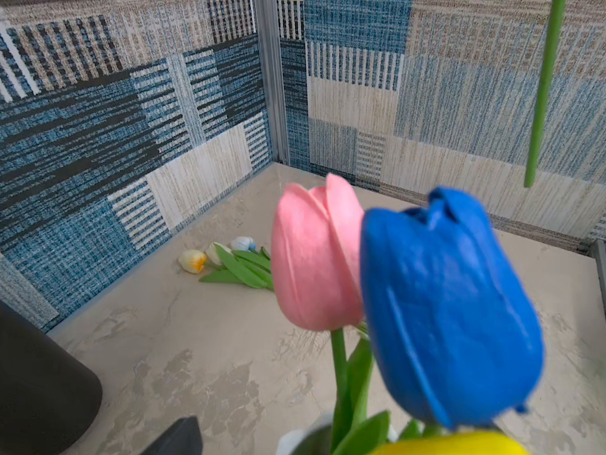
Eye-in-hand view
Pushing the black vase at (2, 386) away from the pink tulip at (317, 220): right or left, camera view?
left
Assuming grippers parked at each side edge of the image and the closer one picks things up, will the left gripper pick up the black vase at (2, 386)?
yes
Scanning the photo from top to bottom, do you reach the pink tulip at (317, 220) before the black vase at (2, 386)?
yes
